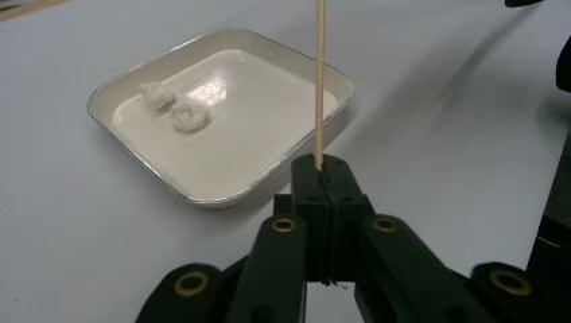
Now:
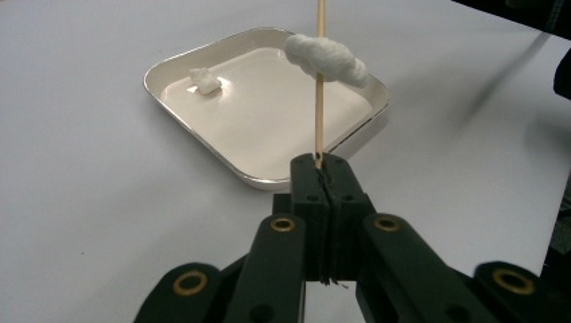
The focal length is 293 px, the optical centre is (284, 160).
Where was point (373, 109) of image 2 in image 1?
[338, 103]
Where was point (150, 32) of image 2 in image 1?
[105, 50]
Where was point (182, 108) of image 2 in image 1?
[133, 128]
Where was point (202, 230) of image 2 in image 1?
[147, 262]
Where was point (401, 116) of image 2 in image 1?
[371, 107]
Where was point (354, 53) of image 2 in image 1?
[322, 43]
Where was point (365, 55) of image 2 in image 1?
[333, 44]
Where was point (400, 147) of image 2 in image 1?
[369, 142]
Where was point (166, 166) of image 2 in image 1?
[112, 193]
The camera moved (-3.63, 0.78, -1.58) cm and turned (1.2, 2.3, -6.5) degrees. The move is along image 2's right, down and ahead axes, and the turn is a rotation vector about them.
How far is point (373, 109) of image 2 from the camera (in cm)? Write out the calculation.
Match in image 1: (338, 103)
Lens distortion: small
With the camera's turn undone = (338, 103) rotated by (-1.2, -2.3, 6.5) degrees = (331, 115)
Parallax in x = 331 − 373 = -42 px
Pixels from centre = 331 − 284 = 47 px
Depth = (focal length × move right − pixels from centre × move ahead) / parallax = (293 × (-3.63) − 47 × (-1.58)) / (-42) = (-1063.59 − (-74.26)) / (-42) = -989.33 / (-42) = 23.6 cm
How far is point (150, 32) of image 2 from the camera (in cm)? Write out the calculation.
Match in image 1: (105, 50)
Lens distortion: small
With the camera's turn undone = (105, 50) rotated by (-1.2, -2.3, 6.5) degrees = (104, 34)
Parallax in x = 104 − 150 = -46 px
Pixels from centre = 104 − 284 = -180 px
Depth = (focal length × move right − pixels from centre × move ahead) / parallax = (293 × (-3.63) − (-180) × (-1.58)) / (-46) = (-1063.59 − 284.4) / (-46) = -1347.99 / (-46) = 29.3 cm
